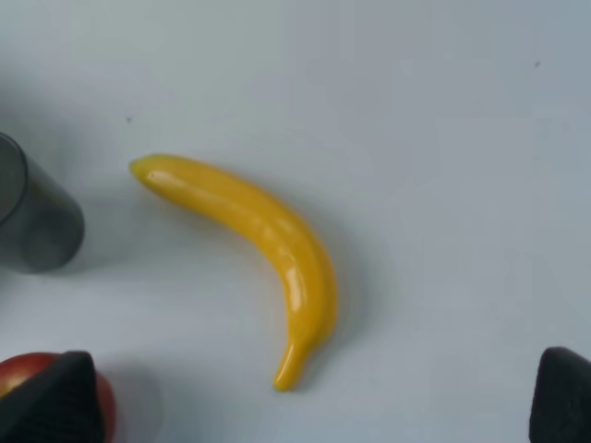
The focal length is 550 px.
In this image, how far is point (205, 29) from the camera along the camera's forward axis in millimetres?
455

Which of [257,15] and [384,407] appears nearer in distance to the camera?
[384,407]

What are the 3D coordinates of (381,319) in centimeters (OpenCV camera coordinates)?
(6.0, 6.4, 37.6)

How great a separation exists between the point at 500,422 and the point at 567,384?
0.283 m

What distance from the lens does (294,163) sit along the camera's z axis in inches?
16.33

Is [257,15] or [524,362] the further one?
[257,15]

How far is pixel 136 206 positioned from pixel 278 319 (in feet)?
0.444

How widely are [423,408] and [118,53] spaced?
0.353 metres

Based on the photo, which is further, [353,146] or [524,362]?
[353,146]

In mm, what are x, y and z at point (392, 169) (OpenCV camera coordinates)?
(73, -41, 409)

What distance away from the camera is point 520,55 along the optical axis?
0.431m

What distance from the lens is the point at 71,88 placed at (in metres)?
0.445

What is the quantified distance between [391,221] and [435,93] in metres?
0.109

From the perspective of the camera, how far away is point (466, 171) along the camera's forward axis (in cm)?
40.5

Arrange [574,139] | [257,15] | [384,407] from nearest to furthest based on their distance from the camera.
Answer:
[384,407]
[574,139]
[257,15]

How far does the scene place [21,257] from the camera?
33.9 cm

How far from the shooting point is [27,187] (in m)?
0.305

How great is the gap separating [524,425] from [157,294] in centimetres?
25.4

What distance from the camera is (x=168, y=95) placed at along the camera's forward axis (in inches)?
17.25

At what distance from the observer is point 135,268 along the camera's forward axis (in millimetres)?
397

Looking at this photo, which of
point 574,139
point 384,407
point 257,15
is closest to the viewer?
point 384,407

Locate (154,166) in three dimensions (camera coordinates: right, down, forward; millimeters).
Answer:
(-97, -41, 389)

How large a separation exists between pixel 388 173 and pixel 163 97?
0.185 m
